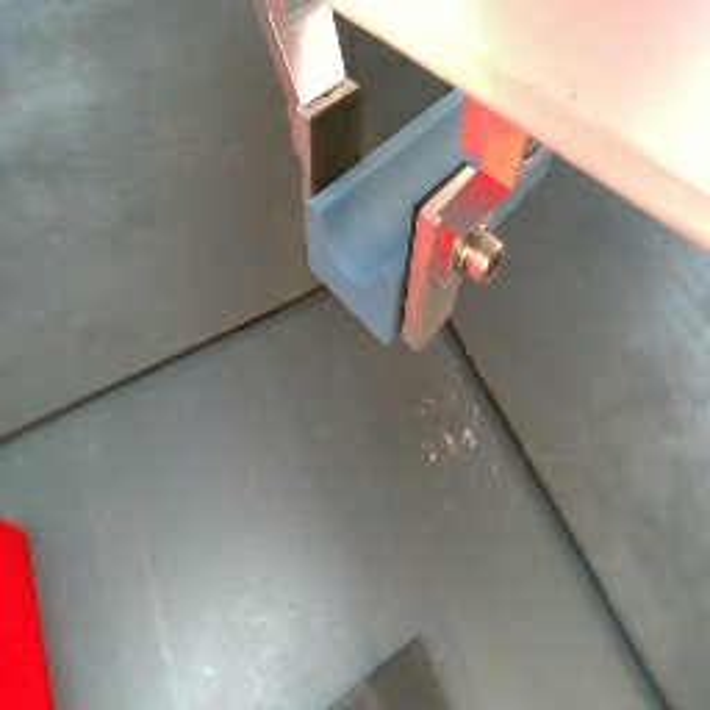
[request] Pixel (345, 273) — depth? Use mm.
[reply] Roughly 141mm from the viewpoint.
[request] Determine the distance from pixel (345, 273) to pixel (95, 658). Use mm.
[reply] Estimated: 237mm.
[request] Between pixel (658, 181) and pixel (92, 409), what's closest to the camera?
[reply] Closer: pixel (658, 181)
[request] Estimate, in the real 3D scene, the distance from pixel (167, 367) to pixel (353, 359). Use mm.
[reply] Close to 141mm.
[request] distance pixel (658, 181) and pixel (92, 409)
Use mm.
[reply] Looks like 343mm.
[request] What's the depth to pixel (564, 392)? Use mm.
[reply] It's roughly 288mm from the lens.
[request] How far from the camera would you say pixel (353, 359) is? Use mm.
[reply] 337mm.
